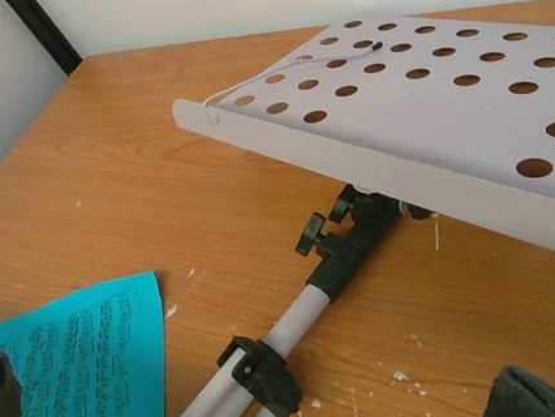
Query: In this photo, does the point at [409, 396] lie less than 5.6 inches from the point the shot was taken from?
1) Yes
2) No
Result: 2
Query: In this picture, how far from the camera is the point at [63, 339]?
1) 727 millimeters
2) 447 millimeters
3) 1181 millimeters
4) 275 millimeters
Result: 2
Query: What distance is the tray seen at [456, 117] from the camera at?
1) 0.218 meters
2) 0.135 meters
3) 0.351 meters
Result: 3
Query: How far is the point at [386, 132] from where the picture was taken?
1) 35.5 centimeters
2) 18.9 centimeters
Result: 1
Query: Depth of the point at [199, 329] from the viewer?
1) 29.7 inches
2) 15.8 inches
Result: 2
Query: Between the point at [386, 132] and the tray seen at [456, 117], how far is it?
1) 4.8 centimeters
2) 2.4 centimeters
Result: 1
